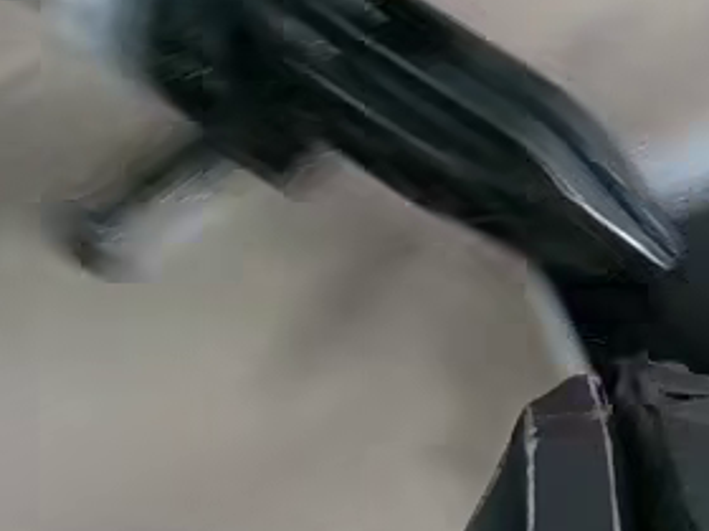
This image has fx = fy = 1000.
Of the two, the point at (143, 274) and the point at (193, 46), the farther is the point at (143, 274).
The distance from the point at (193, 46) to the point at (327, 16) is 0.023 metres.
When the point at (343, 317) and the point at (606, 304) are compared by camera distance, the farther is the point at (343, 317).
The depth at the point at (522, 226) is 0.167 metres.
From the viewpoint of this photo, the point at (327, 16) is 0.169 metres away.
The point at (606, 304) and the point at (143, 274) are 0.103 metres apart.
